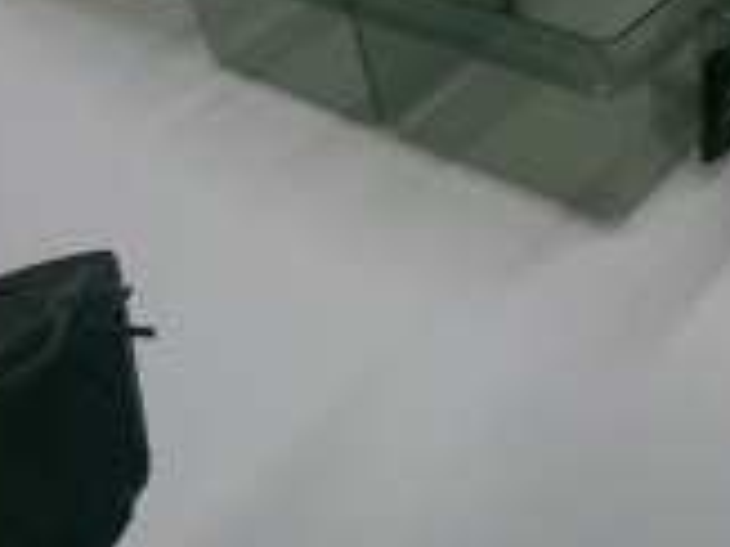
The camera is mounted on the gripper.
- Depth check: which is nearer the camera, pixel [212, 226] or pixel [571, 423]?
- pixel [571, 423]
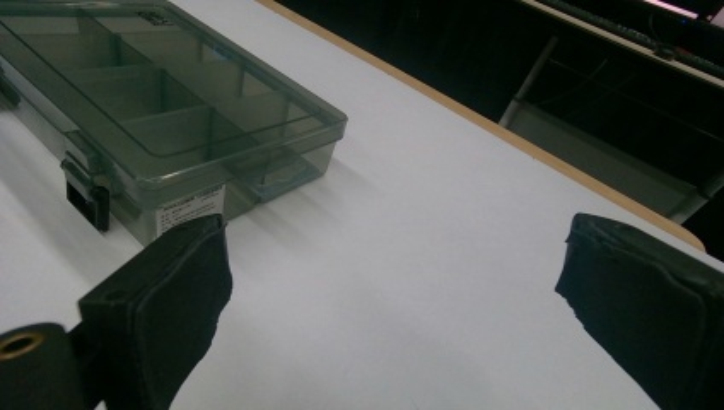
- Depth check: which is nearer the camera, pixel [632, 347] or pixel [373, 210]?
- pixel [632, 347]
